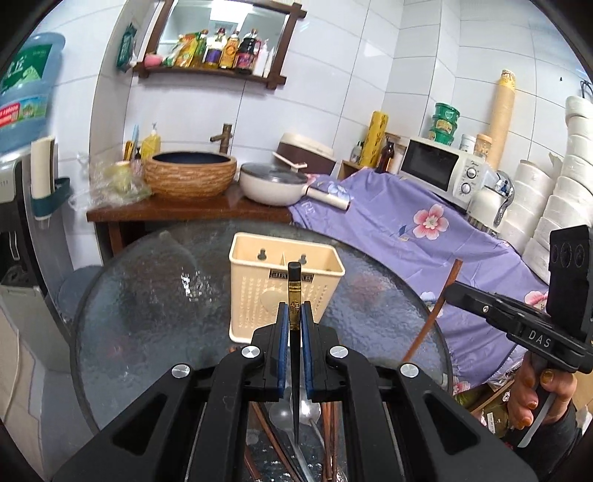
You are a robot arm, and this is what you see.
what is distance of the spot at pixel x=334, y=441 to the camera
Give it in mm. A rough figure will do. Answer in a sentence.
Relative to the camera, the spot at pixel x=334, y=441 sits at a depth of 209 mm.
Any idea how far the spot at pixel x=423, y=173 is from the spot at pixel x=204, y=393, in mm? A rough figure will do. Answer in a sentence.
The spot at pixel x=423, y=173 and the spot at pixel x=204, y=393 sit about 1189 mm from each other.
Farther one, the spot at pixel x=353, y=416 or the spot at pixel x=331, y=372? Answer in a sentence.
Of the spot at pixel x=353, y=416 and the spot at pixel x=331, y=372, the one farther from the camera is the spot at pixel x=331, y=372.
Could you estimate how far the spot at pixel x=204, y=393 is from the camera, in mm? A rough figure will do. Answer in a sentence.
Seen from the camera, the spot at pixel x=204, y=393 lies at a depth of 65 mm.
